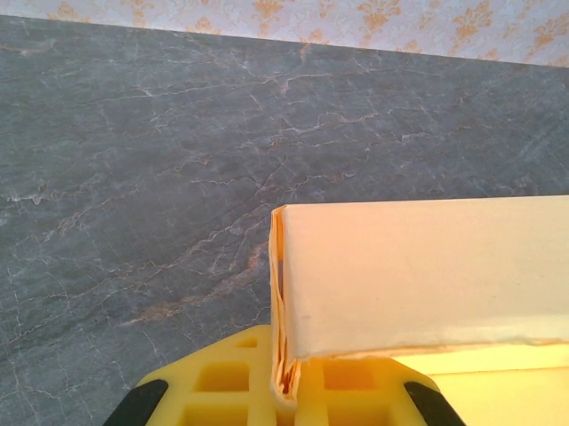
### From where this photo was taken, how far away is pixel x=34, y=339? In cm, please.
Around 21 cm.

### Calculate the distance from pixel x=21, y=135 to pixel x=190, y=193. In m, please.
Around 0.14 m.

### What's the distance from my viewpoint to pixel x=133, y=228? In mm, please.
Around 255 mm.

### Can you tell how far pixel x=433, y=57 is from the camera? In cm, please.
Around 47 cm.

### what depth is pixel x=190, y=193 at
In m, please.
Around 0.28 m.

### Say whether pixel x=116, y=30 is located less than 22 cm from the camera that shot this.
No.

